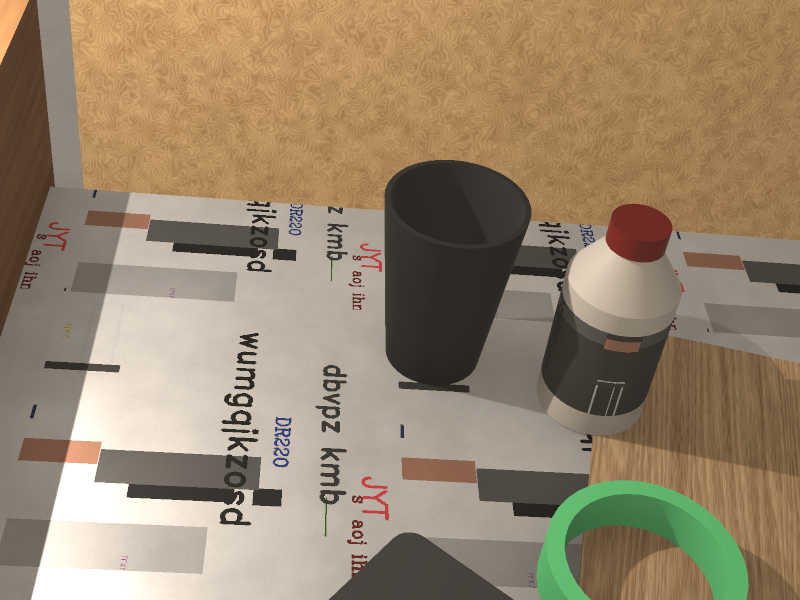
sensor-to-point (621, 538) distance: 58.0 cm
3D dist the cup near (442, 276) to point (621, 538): 15.5 cm
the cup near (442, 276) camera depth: 58.7 cm
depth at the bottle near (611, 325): 58.1 cm
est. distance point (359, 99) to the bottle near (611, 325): 40.8 cm
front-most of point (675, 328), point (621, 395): point (621, 395)
